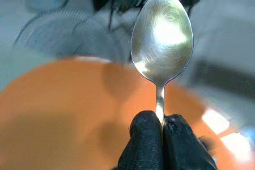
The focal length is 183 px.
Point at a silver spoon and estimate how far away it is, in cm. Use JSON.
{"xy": [161, 40], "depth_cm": 11.9}
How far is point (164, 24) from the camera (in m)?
0.118
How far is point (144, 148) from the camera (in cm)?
6.4
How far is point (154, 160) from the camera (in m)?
0.061
